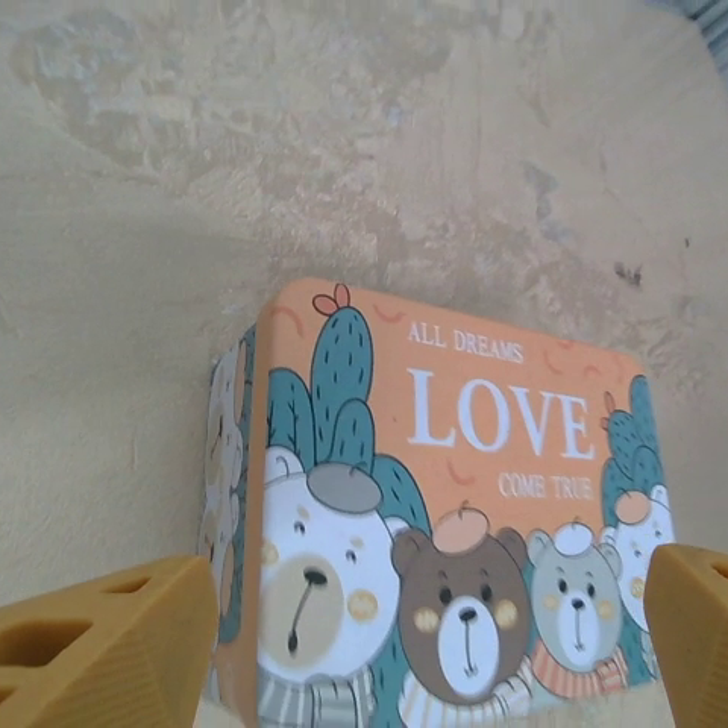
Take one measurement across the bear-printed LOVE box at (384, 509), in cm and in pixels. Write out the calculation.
Actual size ≈ 18.1 cm
Endpoints: (207, 496), (672, 531)
Size in the image = √((672 − 207)² + (531 − 496)²) = 466 px
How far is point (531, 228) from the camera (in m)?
0.369
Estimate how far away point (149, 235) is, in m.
0.232
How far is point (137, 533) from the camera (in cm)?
19.8
